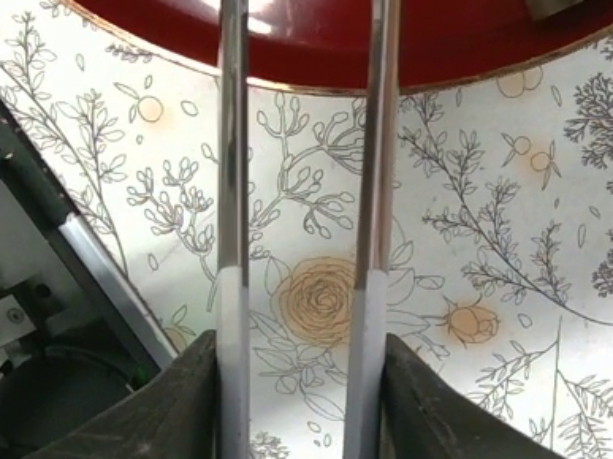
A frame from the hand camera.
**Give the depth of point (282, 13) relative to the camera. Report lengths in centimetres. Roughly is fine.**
Looks like 22 cm.

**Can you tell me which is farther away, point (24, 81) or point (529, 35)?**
Point (24, 81) is further.

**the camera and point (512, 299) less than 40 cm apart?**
Yes.

